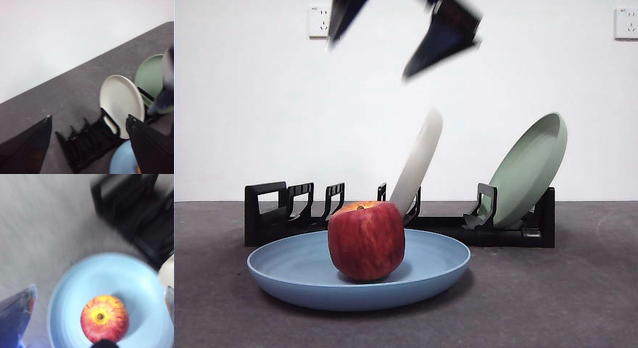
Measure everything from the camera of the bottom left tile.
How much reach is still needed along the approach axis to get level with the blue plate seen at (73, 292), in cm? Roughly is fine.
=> It's 16 centimetres.
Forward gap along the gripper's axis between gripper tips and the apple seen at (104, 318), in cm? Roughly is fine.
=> 9 centimetres in the pointing direction.
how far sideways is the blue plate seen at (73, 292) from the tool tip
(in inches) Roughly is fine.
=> Estimate: 2 inches to the left.
